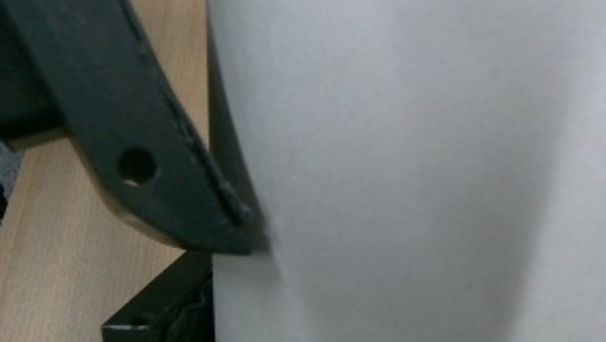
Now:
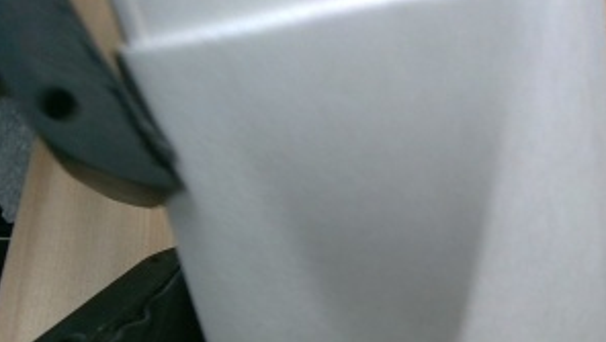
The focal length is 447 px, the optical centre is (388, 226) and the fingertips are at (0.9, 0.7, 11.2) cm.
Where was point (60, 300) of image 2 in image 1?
[46, 296]
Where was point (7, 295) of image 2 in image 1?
out of view
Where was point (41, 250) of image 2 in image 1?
[31, 241]
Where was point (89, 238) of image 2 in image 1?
[83, 231]
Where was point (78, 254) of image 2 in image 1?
[71, 249]
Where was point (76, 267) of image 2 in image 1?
[67, 262]
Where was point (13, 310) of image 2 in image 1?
out of view
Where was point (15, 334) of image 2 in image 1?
out of view
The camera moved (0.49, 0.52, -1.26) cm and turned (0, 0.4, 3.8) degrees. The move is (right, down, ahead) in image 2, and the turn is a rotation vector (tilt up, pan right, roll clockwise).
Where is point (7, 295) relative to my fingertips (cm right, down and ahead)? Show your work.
Match in image 1: out of view, so can't triangulate
Depth ≈ 17.2 cm
Right of the camera = (x - centre x) * depth / focal length = (7 - 388) * 17.2 / 447 = -14.7 cm
Down from the camera = (y - centre y) * depth / focal length = (295 - 226) * 17.2 / 447 = 2.7 cm
From the fingertips = (right, down, depth) - fingertips = (-14.7, 2.7, 17.2) - (0.9, 0.7, 11.2) = (-15.6, 2.0, 6.0) cm
Would the fingertips close on that exact spot? no
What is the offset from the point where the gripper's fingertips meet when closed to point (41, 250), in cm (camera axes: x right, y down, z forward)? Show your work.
Match in image 1: (31, 241)
Lens distortion: small
Without the rotation = (31, 241) rotated by (0, -0.4, -3.8) degrees = (28, 265)
Shift in y = 265 - 250 = 15 px
Pixels from centre = 265 - 226 = 39 px
Depth = (focal length * move down - pixels from centre * move ahead) / shift = (447 * 0.52 - 39 * (-1.26)) / 15 = (232.44 - (-49.14)) / 15 = 281.58 / 15 = 18.8 cm
Right of the camera ≈ -14.8 cm
Down from the camera ≈ 1.0 cm
From the fingertips = (right, down, depth) - fingertips = (-14.8, 1.0, 18.8) - (0.9, 0.7, 11.2) = (-15.7, 0.3, 7.6) cm
Would the fingertips close on that exact spot? no
